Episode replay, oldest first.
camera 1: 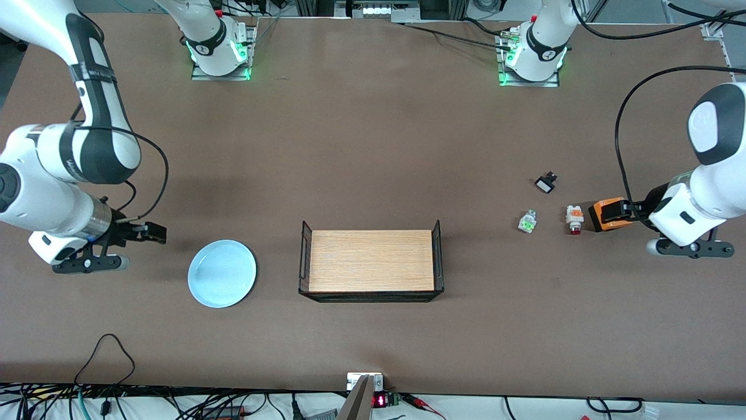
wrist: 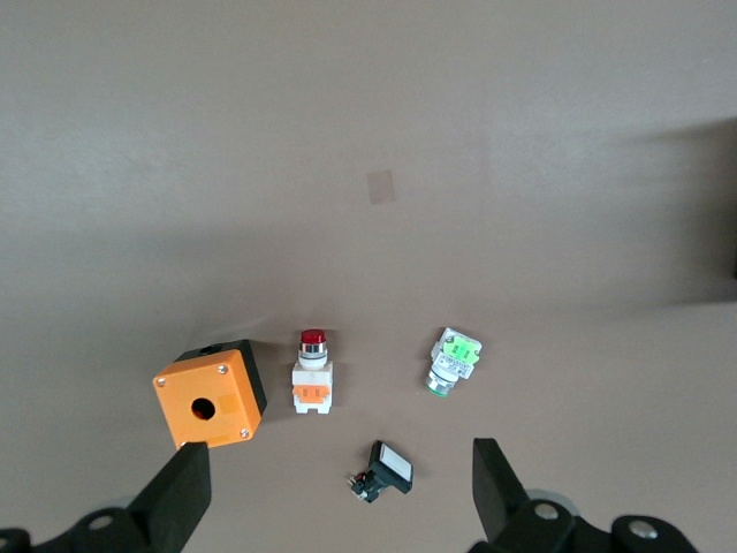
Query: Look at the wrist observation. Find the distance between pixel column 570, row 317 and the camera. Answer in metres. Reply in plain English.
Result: I'd estimate 0.445 m.
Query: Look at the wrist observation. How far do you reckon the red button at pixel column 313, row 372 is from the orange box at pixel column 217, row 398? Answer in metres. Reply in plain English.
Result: It comes to 0.089 m.
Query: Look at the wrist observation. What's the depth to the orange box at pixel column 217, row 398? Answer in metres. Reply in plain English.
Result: Roughly 0.392 m from the viewpoint.
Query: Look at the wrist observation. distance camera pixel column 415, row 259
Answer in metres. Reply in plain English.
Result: Its depth is about 0.432 m.
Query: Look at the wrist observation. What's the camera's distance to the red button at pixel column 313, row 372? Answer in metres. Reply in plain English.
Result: Estimated at 0.425 m.
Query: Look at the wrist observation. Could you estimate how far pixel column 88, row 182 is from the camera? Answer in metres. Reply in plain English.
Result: Depth: 0.414 m.
